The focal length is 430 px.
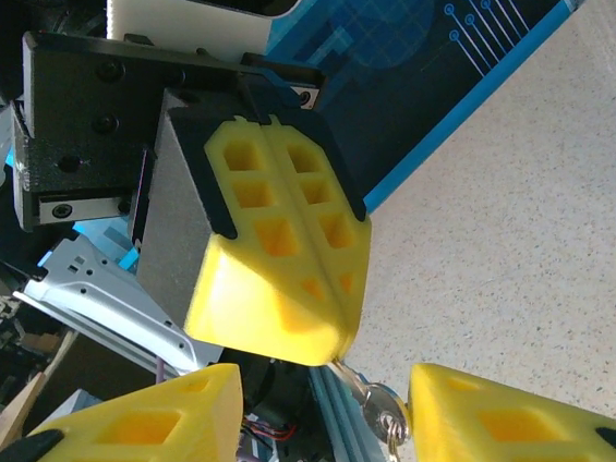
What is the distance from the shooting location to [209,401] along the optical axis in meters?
0.075

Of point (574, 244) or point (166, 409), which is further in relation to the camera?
point (574, 244)

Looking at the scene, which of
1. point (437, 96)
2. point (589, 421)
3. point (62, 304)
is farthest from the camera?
point (437, 96)

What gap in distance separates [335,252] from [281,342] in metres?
0.026

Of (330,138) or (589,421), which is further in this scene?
(330,138)

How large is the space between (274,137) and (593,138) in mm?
497

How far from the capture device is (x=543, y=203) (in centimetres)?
47.0

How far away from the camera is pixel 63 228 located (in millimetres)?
408

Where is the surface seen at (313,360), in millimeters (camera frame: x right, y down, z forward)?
(1, 31, 103)

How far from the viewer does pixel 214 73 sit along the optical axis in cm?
12.1

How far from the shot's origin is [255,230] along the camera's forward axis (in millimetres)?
98

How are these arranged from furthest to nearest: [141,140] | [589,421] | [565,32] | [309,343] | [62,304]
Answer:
[565,32]
[62,304]
[141,140]
[309,343]
[589,421]

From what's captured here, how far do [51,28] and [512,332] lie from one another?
0.414 meters

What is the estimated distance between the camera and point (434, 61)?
0.743m

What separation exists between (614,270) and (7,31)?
45.1 centimetres

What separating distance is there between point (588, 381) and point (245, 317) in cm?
33.8

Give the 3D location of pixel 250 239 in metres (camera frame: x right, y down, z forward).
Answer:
(-0.013, 0.002, 0.096)

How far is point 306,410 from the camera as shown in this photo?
0.510 meters

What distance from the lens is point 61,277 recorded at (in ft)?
1.301

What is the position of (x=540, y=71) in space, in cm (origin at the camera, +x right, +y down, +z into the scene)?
(35.5, -24.4, 63.5)

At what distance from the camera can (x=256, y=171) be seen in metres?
0.107

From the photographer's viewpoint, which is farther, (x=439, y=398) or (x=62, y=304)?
(x=62, y=304)

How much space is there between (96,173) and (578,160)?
0.509 m
